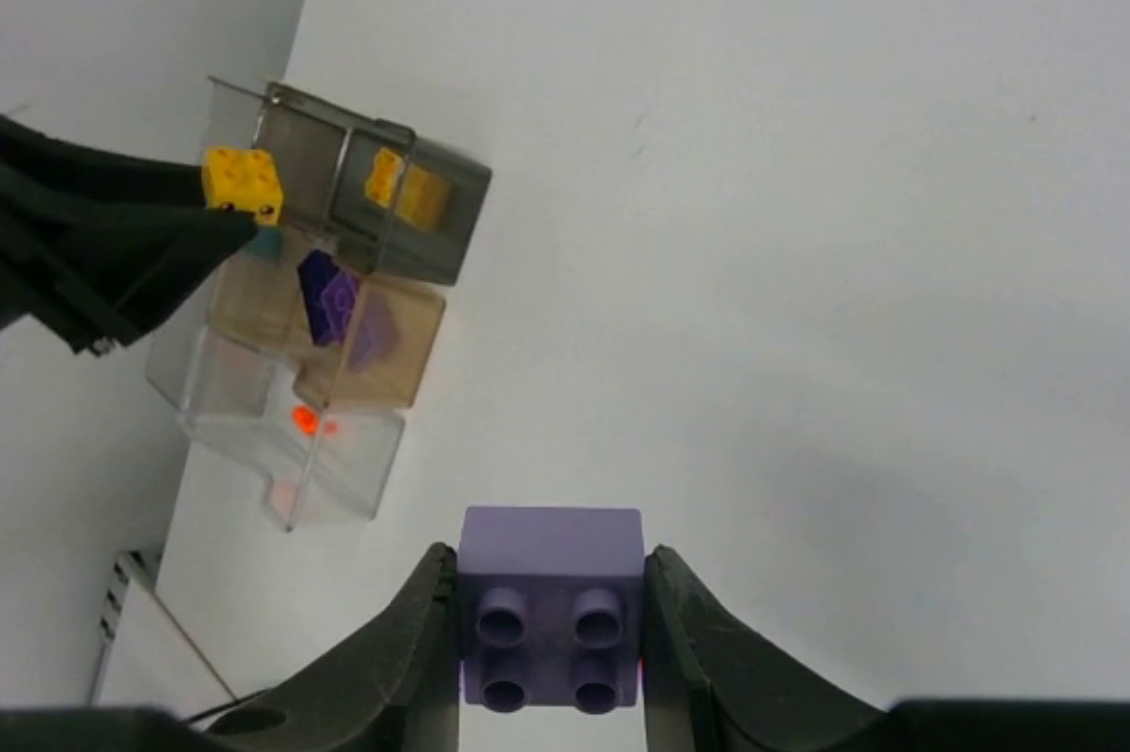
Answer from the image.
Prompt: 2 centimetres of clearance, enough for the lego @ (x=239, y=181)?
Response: No

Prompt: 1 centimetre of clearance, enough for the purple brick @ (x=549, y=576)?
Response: No

